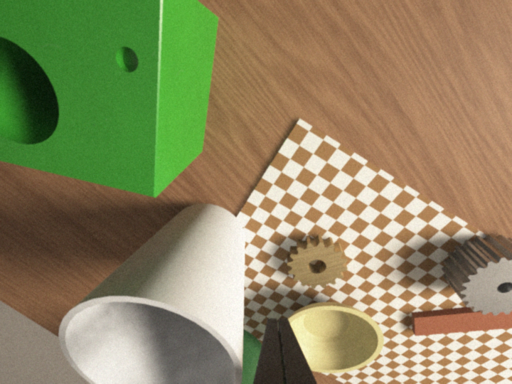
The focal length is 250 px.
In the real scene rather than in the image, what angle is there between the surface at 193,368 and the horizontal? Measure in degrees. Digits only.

82

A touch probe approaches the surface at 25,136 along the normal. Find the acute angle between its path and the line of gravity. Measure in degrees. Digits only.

90

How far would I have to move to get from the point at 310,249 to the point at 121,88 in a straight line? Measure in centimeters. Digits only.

15

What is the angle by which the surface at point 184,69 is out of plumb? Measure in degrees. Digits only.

0

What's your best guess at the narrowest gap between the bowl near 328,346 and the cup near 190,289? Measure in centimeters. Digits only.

6

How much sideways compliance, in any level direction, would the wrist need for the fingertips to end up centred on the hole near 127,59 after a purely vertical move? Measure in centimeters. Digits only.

15

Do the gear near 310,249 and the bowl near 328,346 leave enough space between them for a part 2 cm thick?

No

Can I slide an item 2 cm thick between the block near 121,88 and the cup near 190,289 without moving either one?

Yes

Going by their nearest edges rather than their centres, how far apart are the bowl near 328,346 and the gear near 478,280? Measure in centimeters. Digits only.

6

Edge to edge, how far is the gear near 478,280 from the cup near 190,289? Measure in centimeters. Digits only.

15

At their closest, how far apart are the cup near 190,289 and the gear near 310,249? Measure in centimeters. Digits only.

3

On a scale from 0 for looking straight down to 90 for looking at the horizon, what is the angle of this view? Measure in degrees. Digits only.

26

